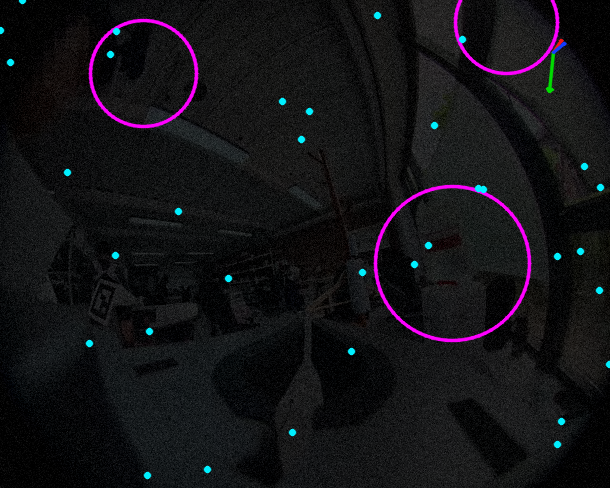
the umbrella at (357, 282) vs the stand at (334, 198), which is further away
The stand.
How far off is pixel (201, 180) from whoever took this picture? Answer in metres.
2.10 m.
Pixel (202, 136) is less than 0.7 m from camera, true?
No.
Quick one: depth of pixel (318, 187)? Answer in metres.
3.27 m.
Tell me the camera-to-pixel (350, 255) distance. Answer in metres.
0.60 m.
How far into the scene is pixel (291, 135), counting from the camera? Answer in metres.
1.68 m.
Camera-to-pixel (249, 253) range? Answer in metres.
4.93 m.
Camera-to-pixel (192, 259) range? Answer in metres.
5.02 m.
